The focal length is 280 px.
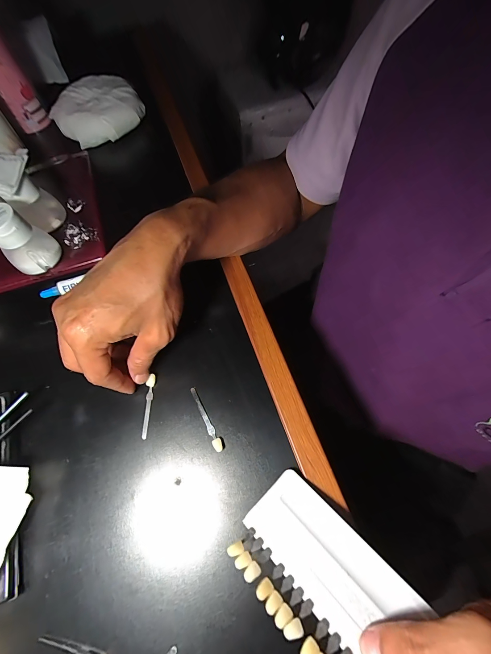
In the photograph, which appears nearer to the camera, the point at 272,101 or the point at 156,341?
the point at 156,341

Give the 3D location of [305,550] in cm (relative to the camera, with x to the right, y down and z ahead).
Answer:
(4.3, 15.8, 19.8)

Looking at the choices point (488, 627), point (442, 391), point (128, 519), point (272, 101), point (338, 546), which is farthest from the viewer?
point (272, 101)

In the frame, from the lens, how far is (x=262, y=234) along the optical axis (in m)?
0.30

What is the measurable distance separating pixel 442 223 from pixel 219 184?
0.20m

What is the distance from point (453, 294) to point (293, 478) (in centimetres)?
18.7

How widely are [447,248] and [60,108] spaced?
52.0 centimetres

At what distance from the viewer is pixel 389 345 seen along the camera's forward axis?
0.29m

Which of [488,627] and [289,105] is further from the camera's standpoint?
[289,105]

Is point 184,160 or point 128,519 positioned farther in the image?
point 184,160

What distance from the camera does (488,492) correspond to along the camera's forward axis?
409 millimetres

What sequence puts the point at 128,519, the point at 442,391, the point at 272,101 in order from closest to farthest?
1. the point at 128,519
2. the point at 442,391
3. the point at 272,101

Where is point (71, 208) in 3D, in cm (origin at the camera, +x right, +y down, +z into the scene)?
(-21.7, -14.8, 35.1)

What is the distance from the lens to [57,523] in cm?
22.8

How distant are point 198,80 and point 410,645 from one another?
1.19m

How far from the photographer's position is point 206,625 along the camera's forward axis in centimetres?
19.7

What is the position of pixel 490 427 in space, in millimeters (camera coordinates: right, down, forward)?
(214, 88, 245)

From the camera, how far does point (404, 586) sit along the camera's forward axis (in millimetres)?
180

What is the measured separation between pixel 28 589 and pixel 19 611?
0.48 inches

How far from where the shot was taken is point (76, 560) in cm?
21.8

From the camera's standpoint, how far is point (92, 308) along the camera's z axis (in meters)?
0.19

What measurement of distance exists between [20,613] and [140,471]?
0.12 meters

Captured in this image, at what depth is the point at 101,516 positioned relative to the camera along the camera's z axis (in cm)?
22.8
